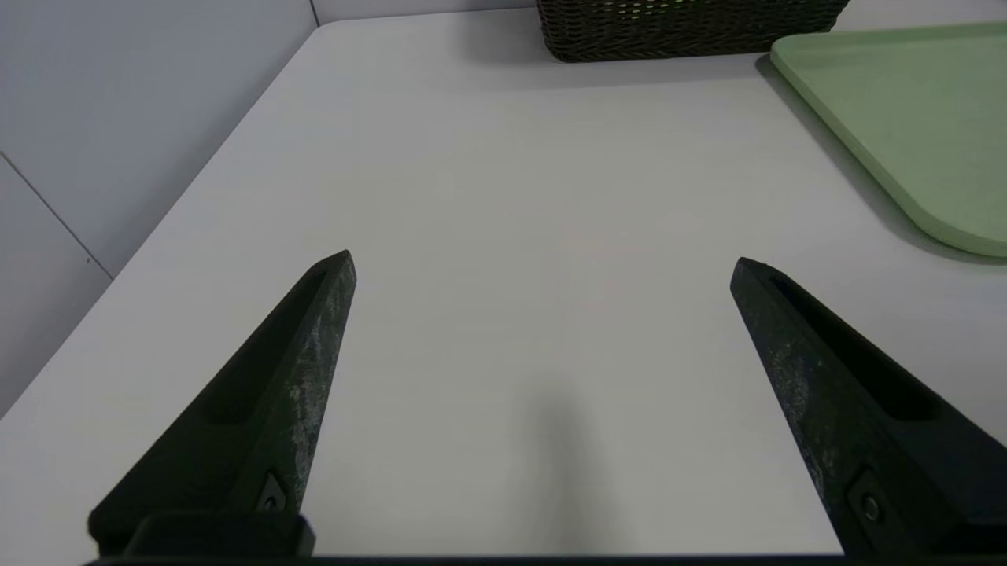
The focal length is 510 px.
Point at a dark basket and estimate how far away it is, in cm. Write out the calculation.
Pixel: (595, 30)
Endpoints: (543, 31), (825, 31)
Span in the image = 825 - 543 = 282 px
Actual span: about 23.0 cm
Distance from the camera = focal length * actual span / span in the image = 510 * 23.0 / 282 = 41.6 cm
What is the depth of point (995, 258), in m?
0.240
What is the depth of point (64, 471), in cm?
19.5
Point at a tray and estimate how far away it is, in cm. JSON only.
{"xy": [903, 87], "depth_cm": 35.8}
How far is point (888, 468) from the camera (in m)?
0.072
